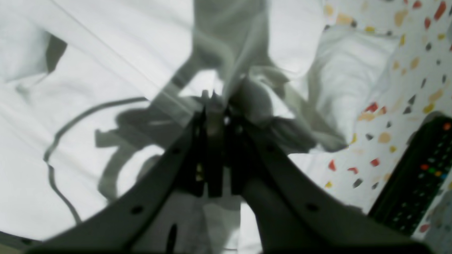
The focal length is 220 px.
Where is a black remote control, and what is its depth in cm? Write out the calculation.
Pixel: (421, 172)
Edge pixels: (399, 161), (441, 185)
Apparent span = sqrt((441 - 399)^2 + (185 - 161)^2) = 48 px
Physical span ≈ 4.7 cm
Depth = focal length * physical span / apparent span = 220 * 4.7 / 48 = 21.5 cm
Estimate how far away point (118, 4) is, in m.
0.130
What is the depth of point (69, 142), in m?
0.160
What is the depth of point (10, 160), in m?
0.159
